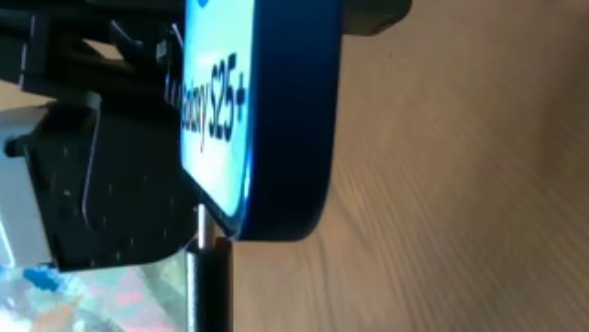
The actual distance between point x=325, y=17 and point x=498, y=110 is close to 29.7 cm.
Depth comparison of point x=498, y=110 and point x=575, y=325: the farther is point x=498, y=110.
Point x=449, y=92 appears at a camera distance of 39.1 cm.
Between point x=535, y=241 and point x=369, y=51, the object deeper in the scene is point x=369, y=51.
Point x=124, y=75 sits 21.8 cm from the camera.
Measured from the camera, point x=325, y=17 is 5.3 cm away.
